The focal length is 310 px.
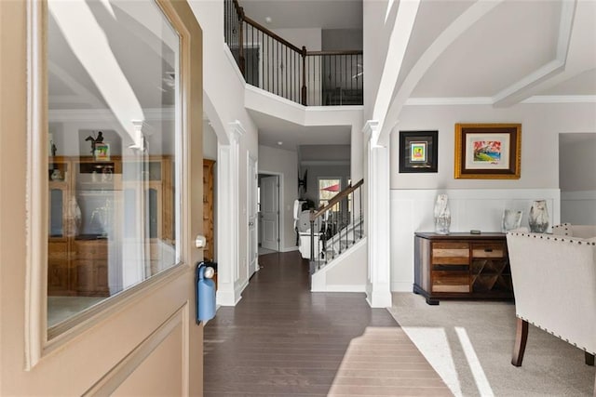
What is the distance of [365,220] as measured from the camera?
4.07 meters

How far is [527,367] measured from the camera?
2.18 meters

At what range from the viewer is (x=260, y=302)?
11.9 ft

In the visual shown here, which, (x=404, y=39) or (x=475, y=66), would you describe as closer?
(x=404, y=39)

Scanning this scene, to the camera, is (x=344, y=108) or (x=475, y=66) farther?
(x=344, y=108)

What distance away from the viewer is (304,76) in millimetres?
5441

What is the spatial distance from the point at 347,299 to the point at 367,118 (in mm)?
2509

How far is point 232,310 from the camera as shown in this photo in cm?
339

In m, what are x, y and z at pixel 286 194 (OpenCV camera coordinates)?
(-0.29, -0.09, 7.65)

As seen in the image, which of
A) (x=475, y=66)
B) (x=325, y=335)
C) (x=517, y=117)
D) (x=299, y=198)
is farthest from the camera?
(x=299, y=198)

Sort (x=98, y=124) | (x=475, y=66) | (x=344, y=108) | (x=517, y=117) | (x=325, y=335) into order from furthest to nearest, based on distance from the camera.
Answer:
(x=344, y=108) → (x=517, y=117) → (x=475, y=66) → (x=325, y=335) → (x=98, y=124)

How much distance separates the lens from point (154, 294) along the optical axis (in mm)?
908

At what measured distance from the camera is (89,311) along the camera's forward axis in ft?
2.24

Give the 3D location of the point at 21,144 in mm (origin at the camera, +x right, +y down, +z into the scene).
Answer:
(-428, -84, 480)

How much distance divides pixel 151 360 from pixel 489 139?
14.7 ft

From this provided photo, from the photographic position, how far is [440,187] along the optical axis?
162 inches

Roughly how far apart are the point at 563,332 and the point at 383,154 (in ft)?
7.35

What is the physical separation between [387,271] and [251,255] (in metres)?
2.30

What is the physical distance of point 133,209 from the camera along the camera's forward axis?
4.20 ft

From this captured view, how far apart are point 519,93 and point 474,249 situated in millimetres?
1904

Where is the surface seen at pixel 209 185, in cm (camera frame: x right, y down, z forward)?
(-157, -23, 545)

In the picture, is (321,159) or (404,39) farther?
(321,159)

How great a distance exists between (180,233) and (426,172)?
12.0 feet
